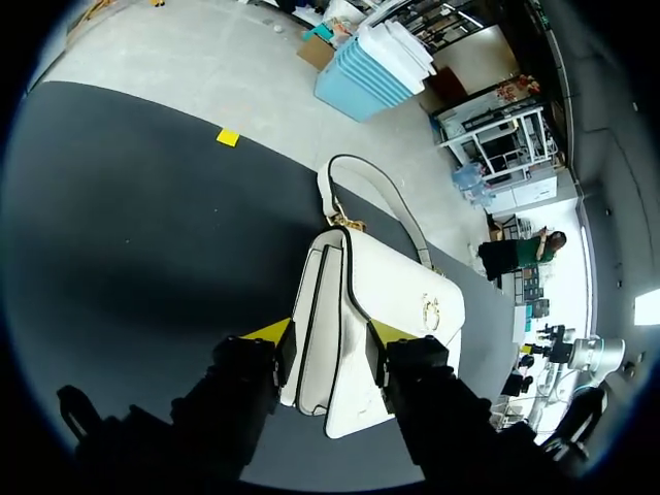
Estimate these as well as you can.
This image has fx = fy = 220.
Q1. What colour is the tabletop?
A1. Dark grey

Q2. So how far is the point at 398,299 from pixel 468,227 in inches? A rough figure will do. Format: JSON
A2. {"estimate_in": 142}

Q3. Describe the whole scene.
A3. A gripper with yellow-tipped fingers is positioned around a white handbag on a dark table. Behind it is a cluttered room with a pale floor, stacked light blue containers and a person standing. A white robot arm is visible off to the right.

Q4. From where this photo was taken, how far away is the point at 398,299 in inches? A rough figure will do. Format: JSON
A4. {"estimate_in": 5}

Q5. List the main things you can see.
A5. Handbag, gripper, dark table, person, robot arm, blue containers

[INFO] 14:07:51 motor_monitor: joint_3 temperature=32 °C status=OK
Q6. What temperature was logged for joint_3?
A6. The logged temperature for joint_3 was 32 °C.

